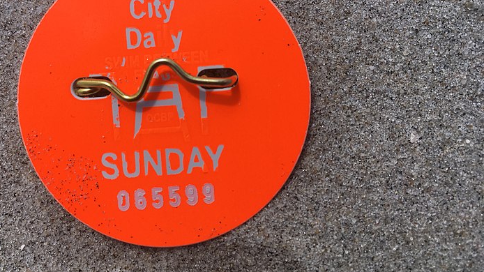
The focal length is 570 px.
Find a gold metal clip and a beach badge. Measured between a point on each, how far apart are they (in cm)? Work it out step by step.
Gold metal clip: at (200, 80), depth ≈ 8.4 cm
Beach badge: at (164, 100), depth ≈ 8.8 cm
Gap in the image plane ≈ 0.6 cm
Depth gap = 8.8 - 8.4 = 0.4 cm
Straight-line distance = √(gap in the image plane² + depth gap²) = √(0.6² + 0.4²) = 0.7 cm
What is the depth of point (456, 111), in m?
0.089
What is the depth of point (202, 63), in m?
0.088
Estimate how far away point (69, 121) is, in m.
0.088
